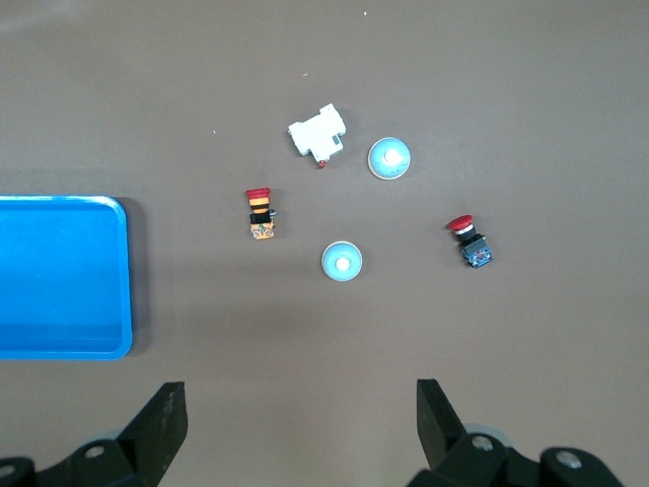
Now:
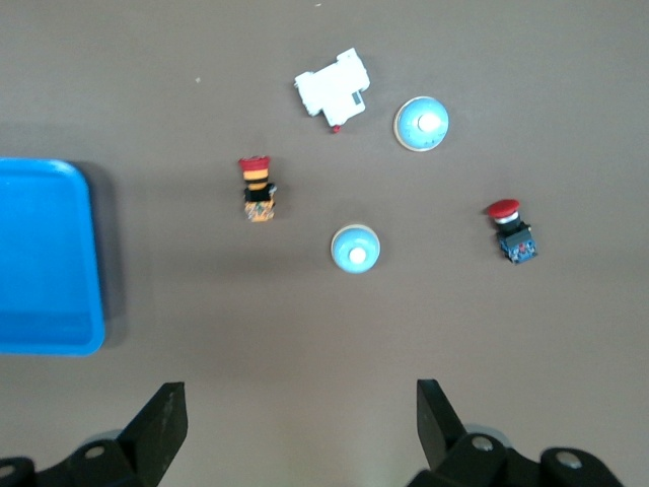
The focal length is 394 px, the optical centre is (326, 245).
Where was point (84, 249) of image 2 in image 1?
[120, 266]
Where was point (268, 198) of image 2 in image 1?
[269, 220]
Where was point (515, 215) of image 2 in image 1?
[470, 227]
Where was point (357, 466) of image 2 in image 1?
[354, 465]
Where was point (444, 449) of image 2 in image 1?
on the gripper
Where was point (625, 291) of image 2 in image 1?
[574, 291]
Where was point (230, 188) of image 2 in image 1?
[239, 214]
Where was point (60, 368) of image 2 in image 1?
[91, 376]
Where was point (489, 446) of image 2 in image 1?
on the gripper
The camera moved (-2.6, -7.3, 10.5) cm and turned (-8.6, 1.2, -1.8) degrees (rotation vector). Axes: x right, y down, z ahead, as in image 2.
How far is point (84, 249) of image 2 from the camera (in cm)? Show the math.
Same point in image 1: (120, 266)
Lens distortion: small
Without the rotation = (120, 266) rotated by (8.6, -1.2, 1.8) degrees = (109, 200)
Shift in y = 200 - 249 = -49 px
Pixels from centre = 200 - 245 = -45 px
Depth = (focal length × move down - pixels from centre × move ahead) / shift = (394 × (-7.3) - (-45) × 10.5) / (-49) = (-2876.2 - (-472.5)) / (-49) = -2403.7 / (-49) = 49.1 cm
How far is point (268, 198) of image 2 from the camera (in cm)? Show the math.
Same point in image 1: (269, 220)
Lens distortion: small
Without the rotation = (269, 220) rotated by (8.6, -1.2, 1.8) degrees = (261, 157)
Shift in y = 157 - 198 = -41 px
Pixels from centre = 157 - 245 = -88 px
Depth = (focal length × move down - pixels from centre × move ahead) / shift = (394 × (-7.3) - (-88) × 10.5) / (-41) = (-2876.2 - (-924)) / (-41) = -1952.2 / (-41) = 47.6 cm
